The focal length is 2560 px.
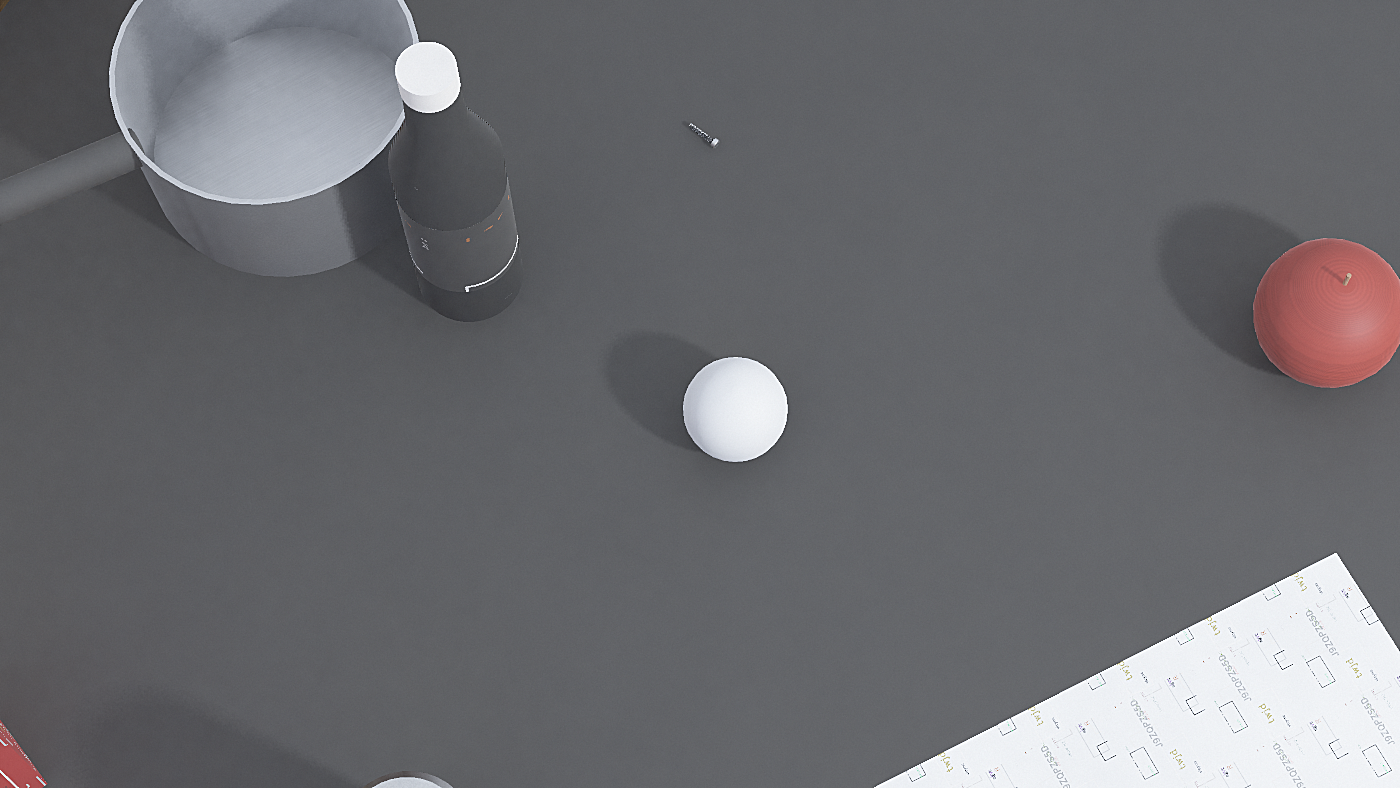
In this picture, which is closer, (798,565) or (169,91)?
(798,565)

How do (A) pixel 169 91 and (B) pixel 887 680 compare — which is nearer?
(B) pixel 887 680

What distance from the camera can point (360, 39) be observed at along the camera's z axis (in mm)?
1509

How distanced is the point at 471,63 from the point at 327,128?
0.307 feet

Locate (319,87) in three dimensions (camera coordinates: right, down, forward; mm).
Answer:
(-223, -179, 1496)

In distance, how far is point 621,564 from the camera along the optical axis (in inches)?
54.50

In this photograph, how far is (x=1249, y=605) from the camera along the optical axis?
137.1cm

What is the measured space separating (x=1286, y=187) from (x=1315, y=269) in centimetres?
11.4

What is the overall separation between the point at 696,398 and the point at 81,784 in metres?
0.382

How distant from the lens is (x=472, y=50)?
1510 millimetres

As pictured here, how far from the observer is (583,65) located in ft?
4.937

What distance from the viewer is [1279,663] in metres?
1.358

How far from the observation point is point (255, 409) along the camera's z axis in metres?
1.422

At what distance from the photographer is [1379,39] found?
1.505 metres

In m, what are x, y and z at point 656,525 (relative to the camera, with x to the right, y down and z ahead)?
(-0.024, 0.072, 1.393)

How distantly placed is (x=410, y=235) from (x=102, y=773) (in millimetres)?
326

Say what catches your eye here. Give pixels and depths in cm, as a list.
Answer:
- ball (735, 409): 136.0 cm
